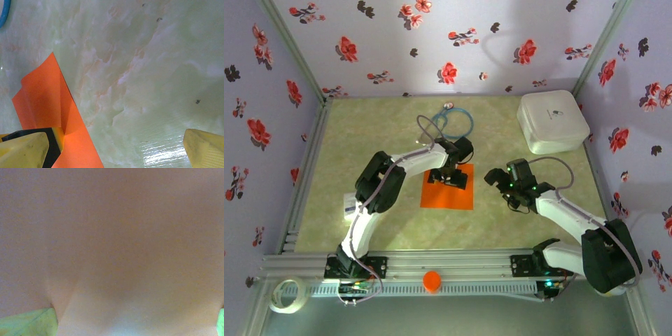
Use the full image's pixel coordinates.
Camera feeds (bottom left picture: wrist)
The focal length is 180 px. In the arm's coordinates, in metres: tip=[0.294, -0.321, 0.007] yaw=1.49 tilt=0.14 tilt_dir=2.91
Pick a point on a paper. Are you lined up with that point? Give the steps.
Paper: pixel (134, 232)
Where the gripper would land: (136, 305)
Error right in the picture ≈ -0.001 m
Error up in the picture ≈ 0.042 m
Picture right, in the arm's axes = (cos(yaw), sin(yaw)) = (cos(1.49), sin(1.49)) = (0.081, 0.997)
Picture up, in the arm's axes = (-sin(yaw), cos(yaw)) = (-0.997, 0.081)
Move = error right × picture right + error up × picture up = -0.001 × (0.081, 0.997) + 0.042 × (-0.997, 0.081) = (-0.042, 0.002) m
New position = tip + move = (0.294, -0.321) + (-0.042, 0.002) = (0.252, -0.319) m
Distance to move = √((-0.042)² + 0.002²) = 0.042 m
Lined up (within 0.02 m)? 0.042 ≥ 0.02, so no
